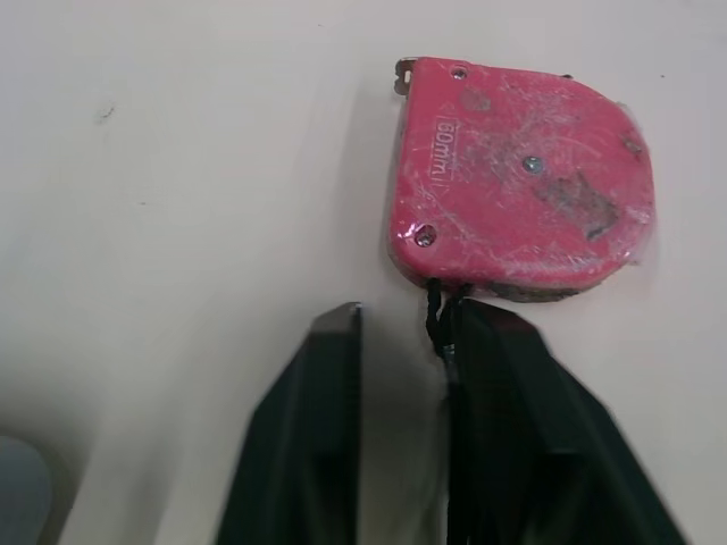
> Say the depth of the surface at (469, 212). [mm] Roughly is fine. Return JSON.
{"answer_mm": 98}
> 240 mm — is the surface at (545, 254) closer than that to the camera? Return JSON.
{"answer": true}
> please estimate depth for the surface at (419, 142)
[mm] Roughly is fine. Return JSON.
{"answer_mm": 105}
